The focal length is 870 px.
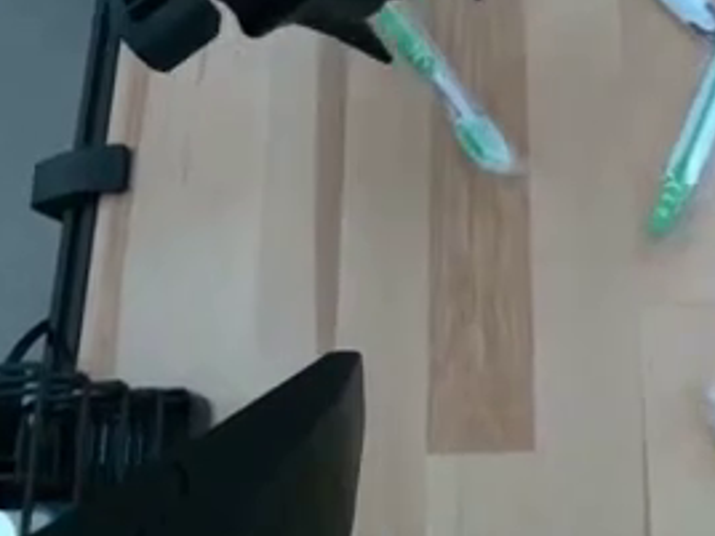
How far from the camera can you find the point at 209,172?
0.45 meters

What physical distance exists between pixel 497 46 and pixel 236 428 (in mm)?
341

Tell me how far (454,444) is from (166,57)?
7.30 inches

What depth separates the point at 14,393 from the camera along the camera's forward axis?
15.49 inches

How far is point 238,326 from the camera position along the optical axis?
41.4cm

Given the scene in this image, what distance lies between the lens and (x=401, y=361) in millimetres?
375

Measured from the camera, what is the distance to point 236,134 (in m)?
0.45

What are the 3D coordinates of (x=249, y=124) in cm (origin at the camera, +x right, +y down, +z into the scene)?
(-5.3, -7.2, 44.4)

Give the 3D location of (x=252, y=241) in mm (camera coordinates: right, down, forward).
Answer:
(-49, -13, 424)

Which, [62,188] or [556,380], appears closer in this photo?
[556,380]

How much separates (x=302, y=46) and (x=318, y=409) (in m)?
0.38

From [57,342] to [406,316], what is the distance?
185 millimetres

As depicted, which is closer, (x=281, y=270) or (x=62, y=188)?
(x=281, y=270)

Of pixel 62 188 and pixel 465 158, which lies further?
pixel 62 188

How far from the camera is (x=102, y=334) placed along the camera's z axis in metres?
0.45

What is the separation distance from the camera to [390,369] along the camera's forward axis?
0.38 meters

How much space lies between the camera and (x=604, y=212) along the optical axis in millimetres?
354

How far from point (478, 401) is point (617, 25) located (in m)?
0.18

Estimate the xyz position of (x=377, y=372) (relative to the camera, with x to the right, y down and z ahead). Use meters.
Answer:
(0.010, 0.045, 0.379)

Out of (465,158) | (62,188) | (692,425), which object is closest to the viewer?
(692,425)

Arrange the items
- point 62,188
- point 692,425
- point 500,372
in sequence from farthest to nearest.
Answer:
point 62,188, point 500,372, point 692,425

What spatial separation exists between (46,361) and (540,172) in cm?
25.6

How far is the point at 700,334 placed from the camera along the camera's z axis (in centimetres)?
32.4
